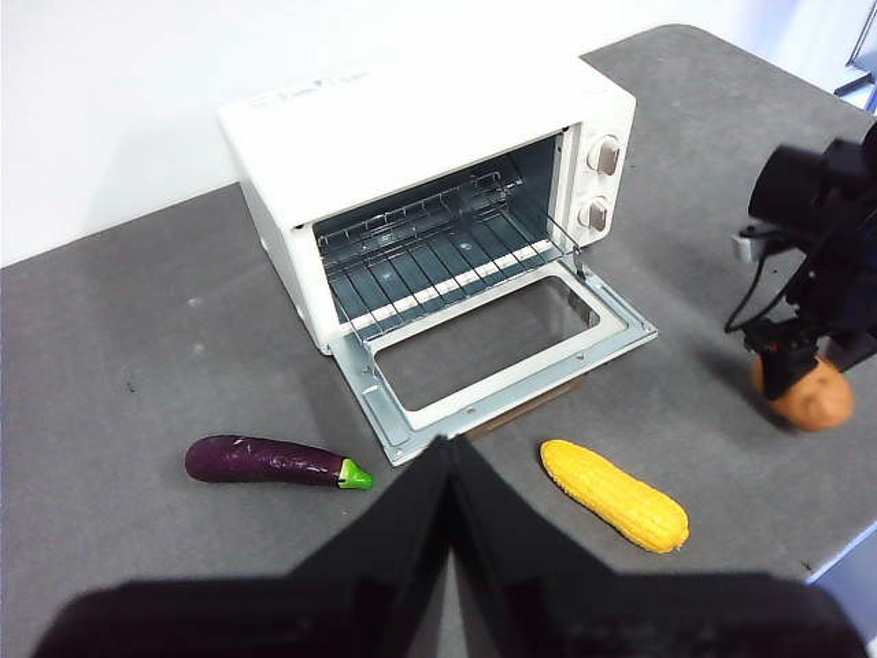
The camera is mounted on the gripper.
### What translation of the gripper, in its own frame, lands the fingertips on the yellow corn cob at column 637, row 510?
right: 15.1 cm, down: 24.1 cm, forward: 31.5 cm

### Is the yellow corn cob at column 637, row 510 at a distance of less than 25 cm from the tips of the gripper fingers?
no

